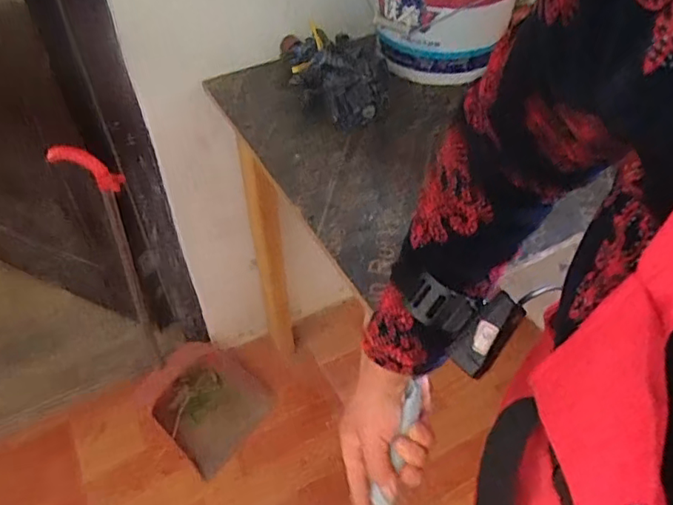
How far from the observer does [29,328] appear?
5.236 feet

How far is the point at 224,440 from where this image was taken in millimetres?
1296

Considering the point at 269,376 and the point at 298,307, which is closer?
the point at 269,376

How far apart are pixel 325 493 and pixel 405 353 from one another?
90.4cm

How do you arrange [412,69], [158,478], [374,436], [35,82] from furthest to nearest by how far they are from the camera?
[158,478]
[35,82]
[412,69]
[374,436]

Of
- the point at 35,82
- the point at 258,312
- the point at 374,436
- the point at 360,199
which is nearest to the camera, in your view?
the point at 374,436

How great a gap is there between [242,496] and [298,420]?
0.200 meters

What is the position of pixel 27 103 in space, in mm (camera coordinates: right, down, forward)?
(-613, -296, 1149)

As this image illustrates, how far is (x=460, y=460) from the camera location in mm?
1270

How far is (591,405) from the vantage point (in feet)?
0.781

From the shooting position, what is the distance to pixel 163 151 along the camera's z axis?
43.03 inches

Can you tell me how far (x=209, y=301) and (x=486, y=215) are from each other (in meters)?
1.082

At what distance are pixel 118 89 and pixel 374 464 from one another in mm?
745

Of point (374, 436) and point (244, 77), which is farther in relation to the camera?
point (244, 77)

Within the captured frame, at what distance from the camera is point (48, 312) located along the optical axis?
1.562m

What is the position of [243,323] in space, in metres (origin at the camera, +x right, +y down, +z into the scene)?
(-0.243, 0.184, 1.505)

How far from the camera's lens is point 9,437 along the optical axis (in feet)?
4.371

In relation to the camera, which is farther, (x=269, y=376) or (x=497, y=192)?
(x=269, y=376)

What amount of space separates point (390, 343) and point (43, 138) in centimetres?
103.9

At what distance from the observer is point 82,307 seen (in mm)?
1543

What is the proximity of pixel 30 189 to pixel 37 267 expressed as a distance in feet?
0.992

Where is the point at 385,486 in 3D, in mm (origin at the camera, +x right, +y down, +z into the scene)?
(42, 203, 502)

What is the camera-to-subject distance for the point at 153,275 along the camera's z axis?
1.380 meters
